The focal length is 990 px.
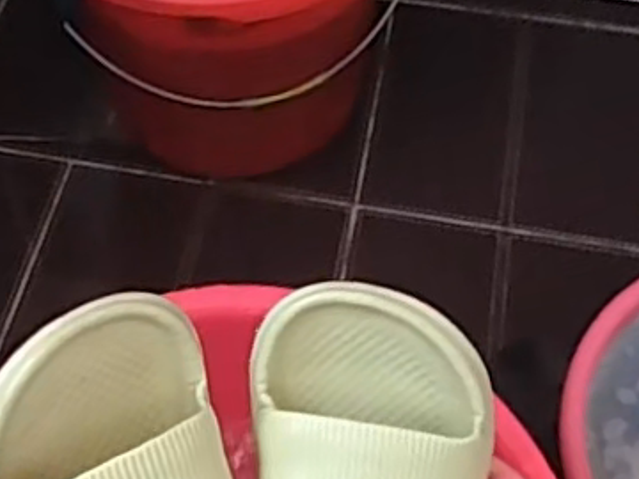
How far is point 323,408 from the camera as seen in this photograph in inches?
17.81

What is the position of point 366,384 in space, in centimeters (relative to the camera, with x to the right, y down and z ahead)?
(2.1, 6.5, 44.8)

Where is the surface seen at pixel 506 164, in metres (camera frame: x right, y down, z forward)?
(0.200, -0.081, 1.069)

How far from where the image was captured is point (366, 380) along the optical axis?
0.447 m

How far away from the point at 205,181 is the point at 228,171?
0.050m

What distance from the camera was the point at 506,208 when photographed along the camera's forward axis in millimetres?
1050

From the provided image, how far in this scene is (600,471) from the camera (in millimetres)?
754

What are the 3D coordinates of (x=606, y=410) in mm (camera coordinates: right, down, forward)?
(222, 133, 774)

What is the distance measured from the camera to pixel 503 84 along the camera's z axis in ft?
3.626

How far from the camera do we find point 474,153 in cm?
110.0

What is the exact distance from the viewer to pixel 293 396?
45.0 cm

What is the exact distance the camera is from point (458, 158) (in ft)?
3.616

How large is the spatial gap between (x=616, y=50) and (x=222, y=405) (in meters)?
0.862

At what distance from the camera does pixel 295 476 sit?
0.422 m
